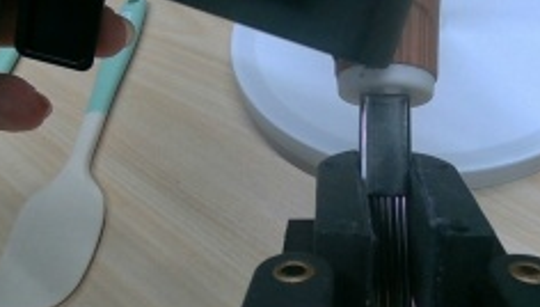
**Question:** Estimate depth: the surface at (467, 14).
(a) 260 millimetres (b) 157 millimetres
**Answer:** (a) 260 millimetres

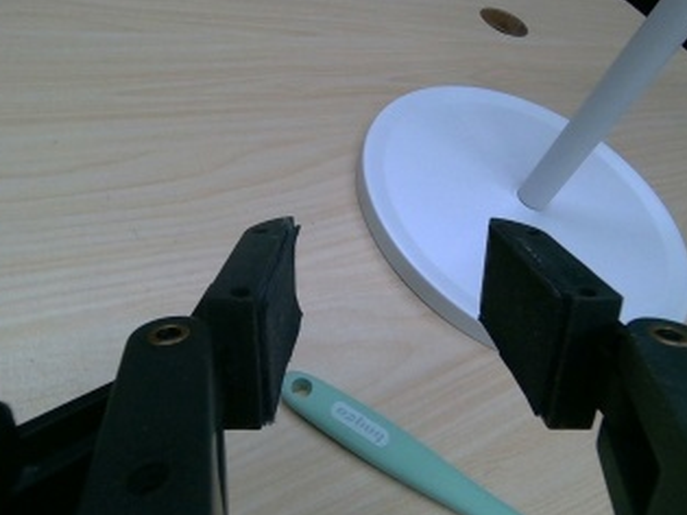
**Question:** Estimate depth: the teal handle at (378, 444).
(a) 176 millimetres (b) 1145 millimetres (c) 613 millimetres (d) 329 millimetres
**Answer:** (a) 176 millimetres

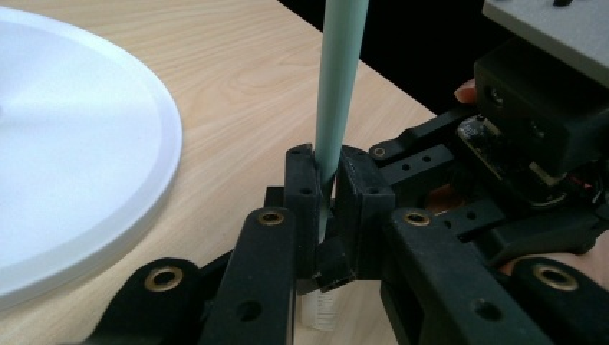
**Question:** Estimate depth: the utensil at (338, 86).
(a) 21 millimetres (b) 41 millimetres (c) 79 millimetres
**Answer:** (c) 79 millimetres

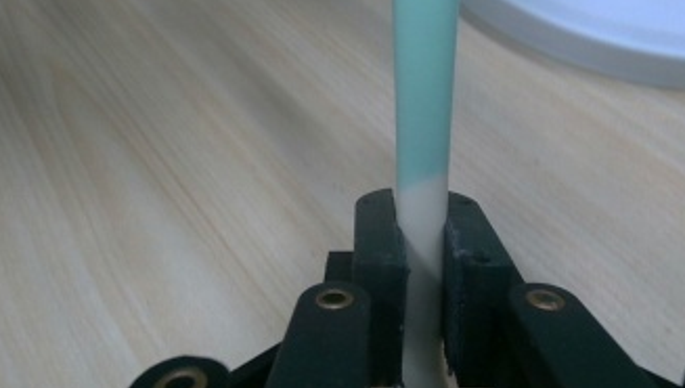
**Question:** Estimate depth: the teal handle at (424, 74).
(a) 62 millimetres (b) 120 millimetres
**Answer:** (a) 62 millimetres

